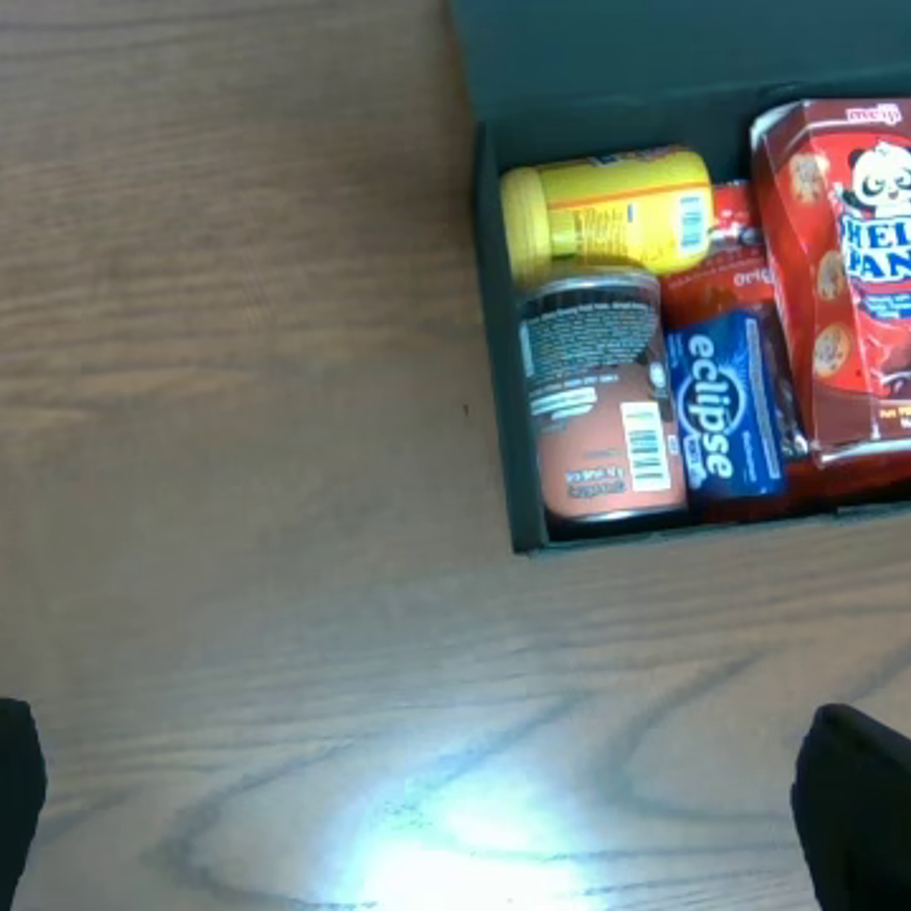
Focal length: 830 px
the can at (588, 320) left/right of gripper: right
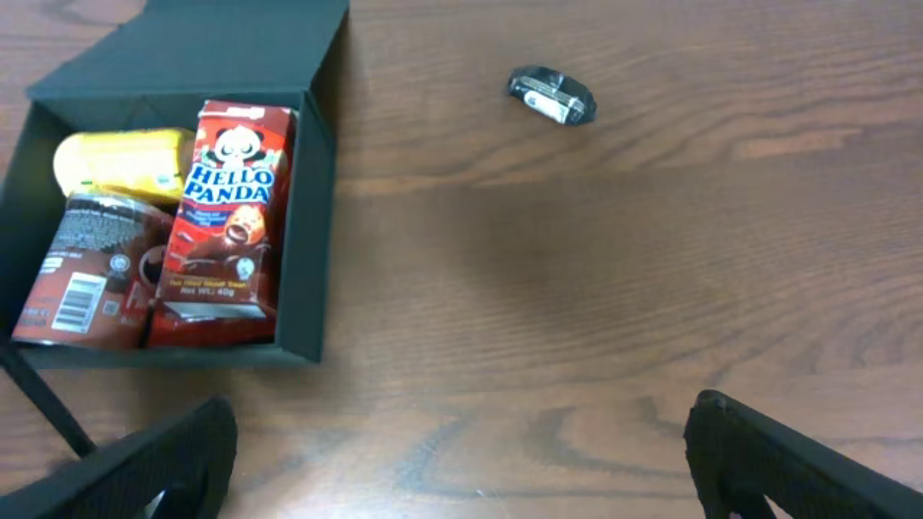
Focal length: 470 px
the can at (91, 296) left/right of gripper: left
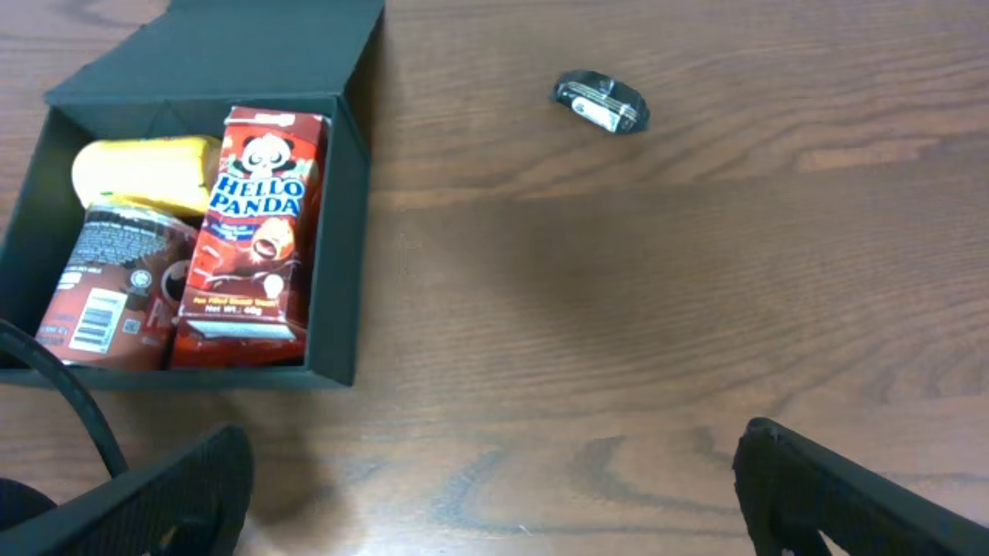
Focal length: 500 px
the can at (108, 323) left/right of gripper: left
